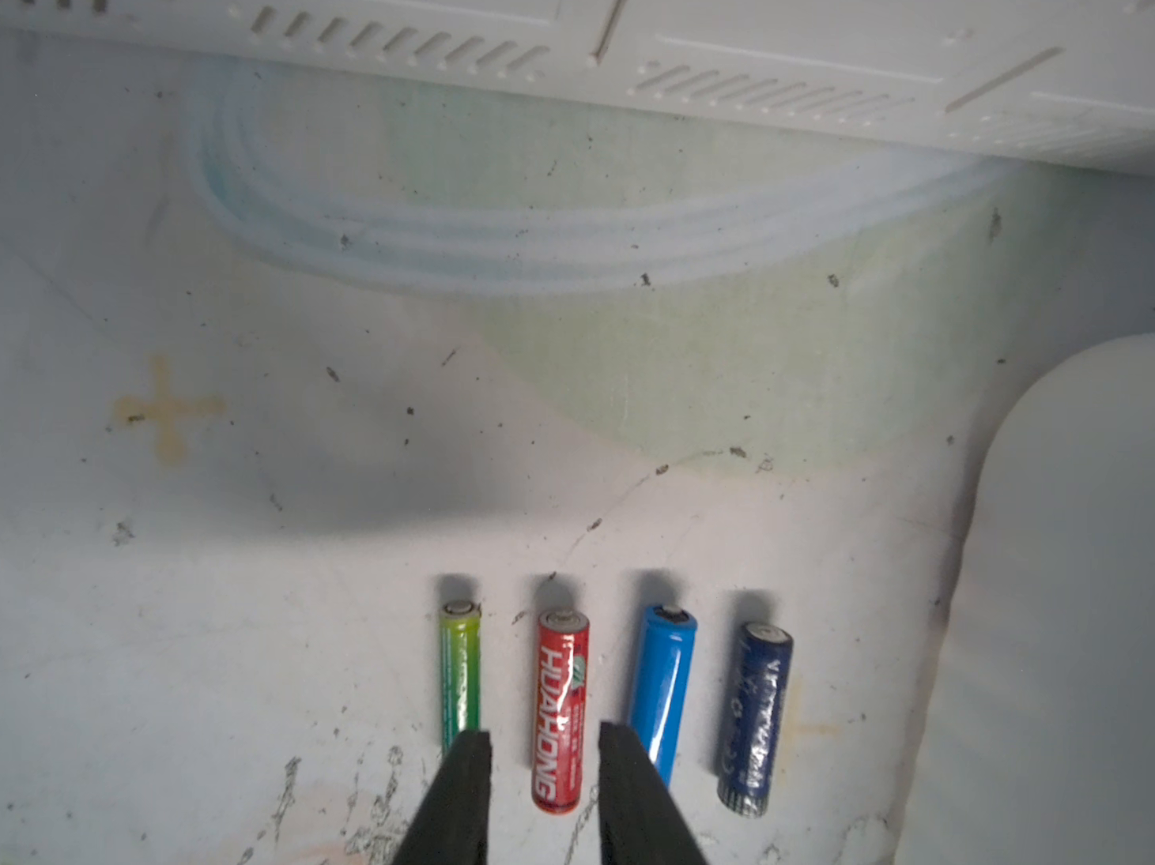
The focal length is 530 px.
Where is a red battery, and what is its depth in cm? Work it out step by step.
Position in the image: (559, 690)
Endpoints: (557, 814), (563, 609)
Span in pixels = √((563 - 557)² + (814 - 609)²) = 205 px
Physical span ≈ 5.0 cm
Depth = focal length × physical span / span in pixels = 530 × 5.0 / 205 = 12.9 cm
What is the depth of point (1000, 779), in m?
0.128
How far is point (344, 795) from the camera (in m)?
0.143
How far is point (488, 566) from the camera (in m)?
0.139
